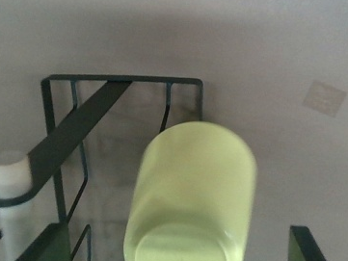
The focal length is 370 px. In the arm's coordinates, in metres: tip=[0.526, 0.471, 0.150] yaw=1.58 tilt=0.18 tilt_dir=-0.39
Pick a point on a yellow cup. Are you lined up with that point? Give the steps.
Yellow cup: at (188, 216)
Going straight down, the gripper lands at: (186, 217)
Offset right in the image ≈ 0.001 m
Offset up in the image ≈ 0.000 m
Image right, in the arm's axes = (cos(yaw), sin(yaw)) = (cos(1.58), sin(1.58)) = (-0.009, 1.000)
Image up, in the arm's axes = (-sin(yaw), cos(yaw)) = (-1.000, -0.009)
Move = offset right × image right + offset up × image up = 0.001 × (-0.009, 1.000) + 0.000 × (-1.000, -0.009) = (0.000, 0.001) m
Goal = tip + move = (0.526, 0.471) + (0.000, 0.001) = (0.526, 0.472) m
Length of the move = √(0.000² + 0.001²) = 0.001 m
Lined up (within 0.02 m)? 0.001 < 0.02, so yes
